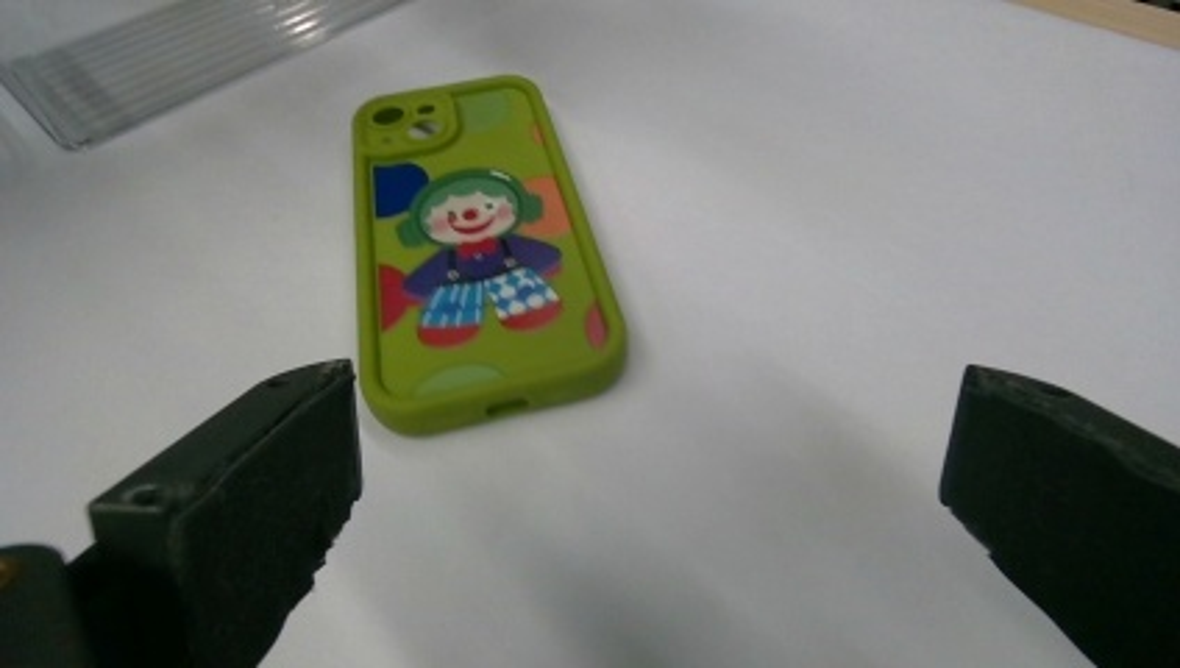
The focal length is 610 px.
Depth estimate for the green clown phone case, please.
I'd estimate 17.4 centimetres.
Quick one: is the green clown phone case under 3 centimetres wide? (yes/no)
No.
